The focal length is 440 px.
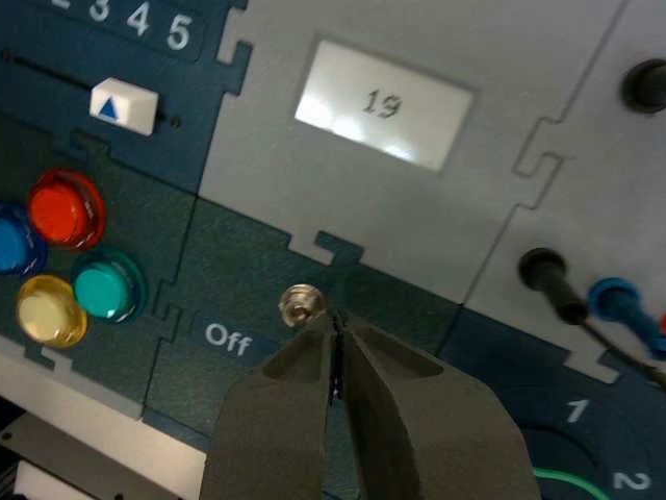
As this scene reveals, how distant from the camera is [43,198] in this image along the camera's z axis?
0.516 feet

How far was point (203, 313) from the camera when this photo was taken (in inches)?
6.64

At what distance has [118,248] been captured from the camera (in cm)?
16.8

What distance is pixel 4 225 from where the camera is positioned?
16.5 cm

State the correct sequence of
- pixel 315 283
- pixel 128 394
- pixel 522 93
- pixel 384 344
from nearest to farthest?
pixel 384 344
pixel 522 93
pixel 315 283
pixel 128 394

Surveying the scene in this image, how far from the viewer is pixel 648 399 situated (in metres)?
0.15

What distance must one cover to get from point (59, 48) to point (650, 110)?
189 mm

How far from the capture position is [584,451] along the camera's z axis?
0.16 metres

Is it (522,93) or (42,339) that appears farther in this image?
(42,339)

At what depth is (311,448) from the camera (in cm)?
7.0

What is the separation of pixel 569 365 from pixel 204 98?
0.15m

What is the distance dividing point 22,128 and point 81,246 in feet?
0.16

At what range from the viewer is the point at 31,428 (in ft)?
1.52

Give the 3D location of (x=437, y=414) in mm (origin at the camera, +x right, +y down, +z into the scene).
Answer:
(18, 28, 76)

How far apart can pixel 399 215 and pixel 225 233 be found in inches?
2.44

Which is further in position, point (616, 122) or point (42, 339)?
point (42, 339)

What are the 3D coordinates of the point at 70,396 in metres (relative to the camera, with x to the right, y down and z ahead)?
(-0.181, 0.101, 0.295)

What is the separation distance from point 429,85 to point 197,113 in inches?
3.02

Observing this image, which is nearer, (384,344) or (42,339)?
(384,344)

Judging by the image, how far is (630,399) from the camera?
0.488 feet

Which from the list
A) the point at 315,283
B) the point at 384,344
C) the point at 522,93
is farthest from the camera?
the point at 315,283

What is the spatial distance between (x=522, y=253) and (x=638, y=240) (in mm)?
32

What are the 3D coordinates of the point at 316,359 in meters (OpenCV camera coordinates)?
(-0.004, 0.024, 0.099)
